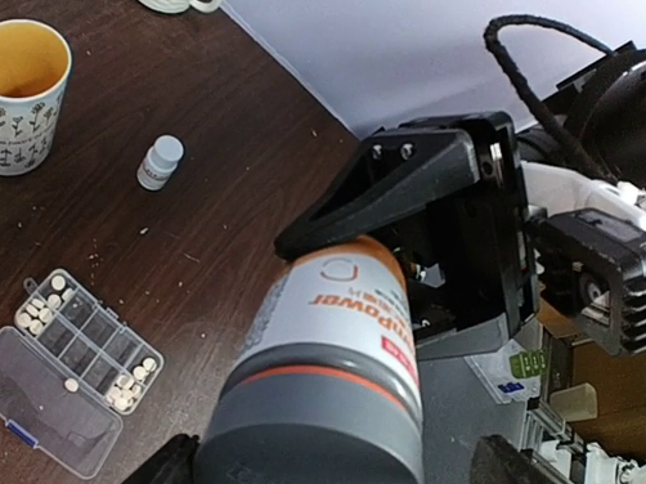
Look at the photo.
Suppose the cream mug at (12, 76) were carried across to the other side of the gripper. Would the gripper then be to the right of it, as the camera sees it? No
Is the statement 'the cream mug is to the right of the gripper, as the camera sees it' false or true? False
